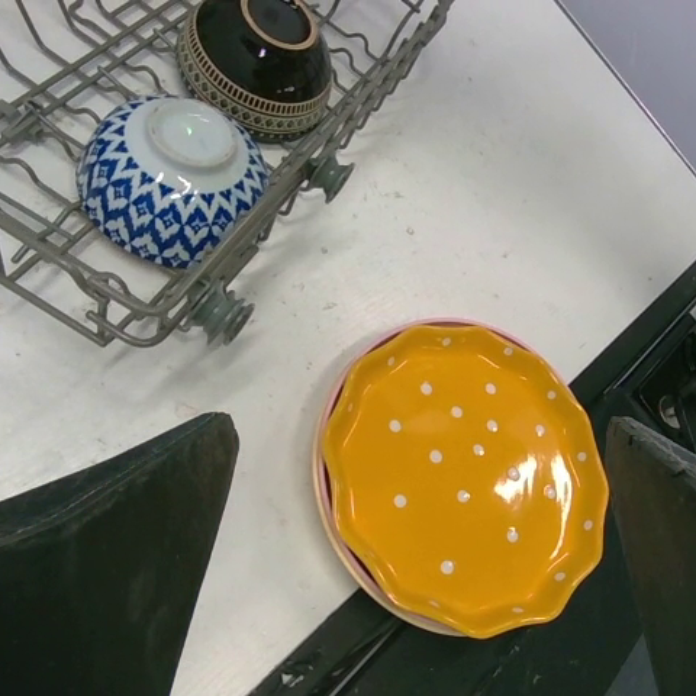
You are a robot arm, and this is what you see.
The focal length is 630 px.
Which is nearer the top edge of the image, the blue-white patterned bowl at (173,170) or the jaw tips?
The blue-white patterned bowl at (173,170).
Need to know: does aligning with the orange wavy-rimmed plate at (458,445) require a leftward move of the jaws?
Nope.
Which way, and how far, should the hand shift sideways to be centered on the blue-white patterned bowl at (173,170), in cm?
14.8 centimetres left.
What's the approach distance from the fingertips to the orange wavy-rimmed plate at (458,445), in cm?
13.0 centimetres.
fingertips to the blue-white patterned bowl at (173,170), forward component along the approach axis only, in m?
0.221 metres.
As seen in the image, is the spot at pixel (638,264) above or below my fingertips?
Above.
